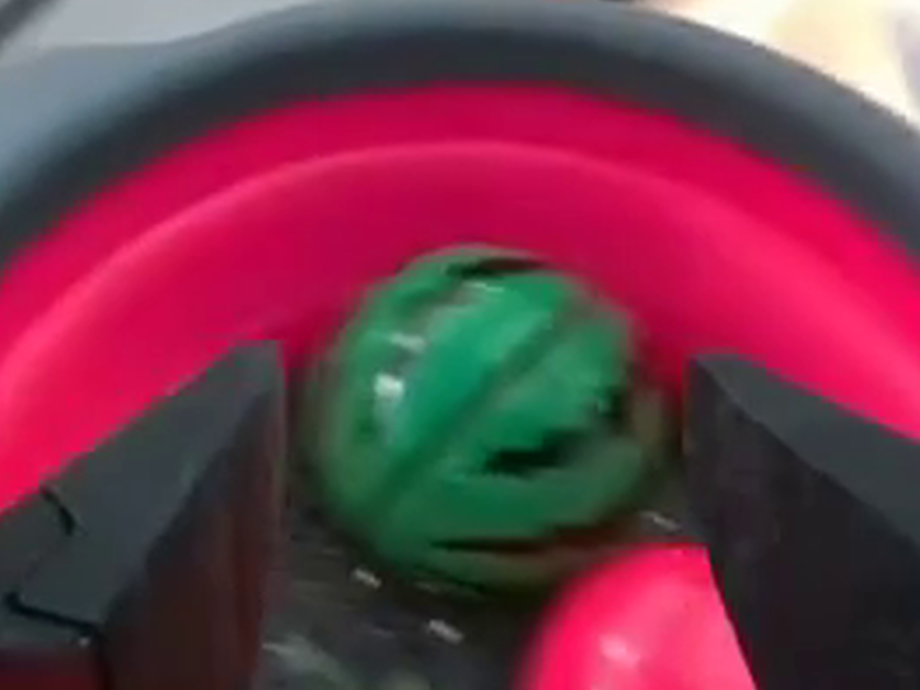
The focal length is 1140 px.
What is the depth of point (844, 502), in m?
0.076
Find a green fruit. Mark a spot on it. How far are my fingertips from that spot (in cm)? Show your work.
Where the fingertips would meet: pixel (489, 395), depth ≈ 11.0 cm
Green fruit: pixel (477, 415), depth ≈ 17.9 cm
Ahead = object depth - fingertip depth = 17.9 - 11.0 = 6.9 cm
Right of the fingertips ≈ 0.5 cm
Down from the fingertips ≈ 1.5 cm
Distance = √(ahead² + right² + down²) = √(6.9² + 0.5² + 1.5²) = 7.1 cm
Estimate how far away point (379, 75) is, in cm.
20.7
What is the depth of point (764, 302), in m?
0.202
